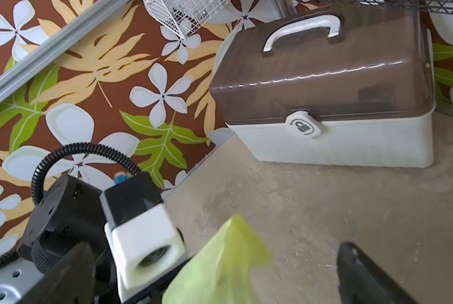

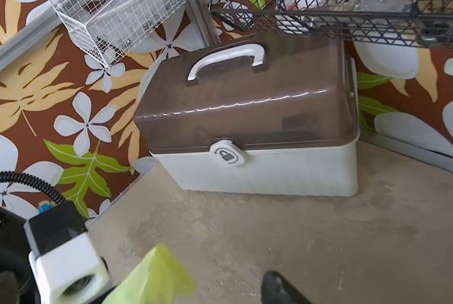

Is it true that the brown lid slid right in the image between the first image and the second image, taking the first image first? no
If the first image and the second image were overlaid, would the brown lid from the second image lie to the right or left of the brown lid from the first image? left
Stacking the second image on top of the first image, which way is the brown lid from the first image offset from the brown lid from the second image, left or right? right
